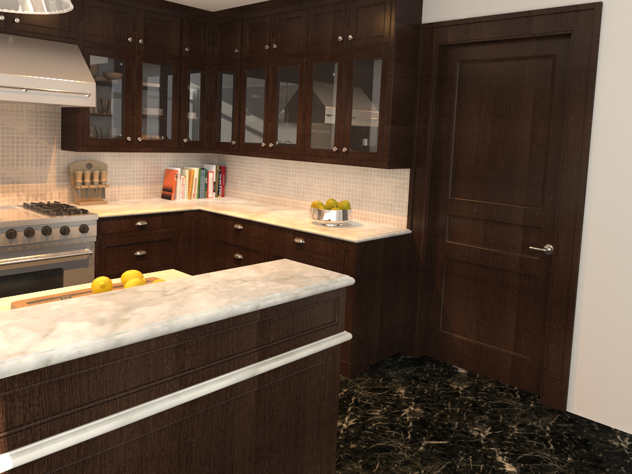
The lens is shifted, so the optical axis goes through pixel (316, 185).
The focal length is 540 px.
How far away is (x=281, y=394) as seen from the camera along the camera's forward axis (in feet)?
5.25

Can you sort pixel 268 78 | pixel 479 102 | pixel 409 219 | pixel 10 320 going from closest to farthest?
pixel 10 320
pixel 479 102
pixel 409 219
pixel 268 78

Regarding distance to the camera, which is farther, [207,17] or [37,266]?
[207,17]

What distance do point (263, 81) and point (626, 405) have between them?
129 inches

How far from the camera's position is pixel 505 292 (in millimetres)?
3509

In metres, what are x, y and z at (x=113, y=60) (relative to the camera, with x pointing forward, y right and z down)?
(4.23, -1.57, -0.97)

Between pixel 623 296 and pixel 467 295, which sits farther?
pixel 467 295

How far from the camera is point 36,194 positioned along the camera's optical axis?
4188 mm

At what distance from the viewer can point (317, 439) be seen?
174 centimetres

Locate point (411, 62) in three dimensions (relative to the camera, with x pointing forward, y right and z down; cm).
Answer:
(371, 65, -84)

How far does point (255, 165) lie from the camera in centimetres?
499

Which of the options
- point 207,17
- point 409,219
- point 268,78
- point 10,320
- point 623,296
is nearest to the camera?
point 10,320

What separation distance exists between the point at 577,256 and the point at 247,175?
2955 millimetres

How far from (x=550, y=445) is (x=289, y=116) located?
9.04 ft

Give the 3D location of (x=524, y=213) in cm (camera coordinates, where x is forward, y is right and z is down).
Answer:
(339, 130, 18)

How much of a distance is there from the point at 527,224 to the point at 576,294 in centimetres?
50

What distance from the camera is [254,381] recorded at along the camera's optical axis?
1501 millimetres

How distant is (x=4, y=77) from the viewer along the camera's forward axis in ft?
11.2

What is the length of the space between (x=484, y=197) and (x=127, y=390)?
2.84 m

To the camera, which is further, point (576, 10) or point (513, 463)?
point (576, 10)

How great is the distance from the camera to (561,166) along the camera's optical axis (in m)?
3.15

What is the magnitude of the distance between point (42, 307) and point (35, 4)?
2.44 ft

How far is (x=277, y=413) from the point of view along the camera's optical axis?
159 centimetres
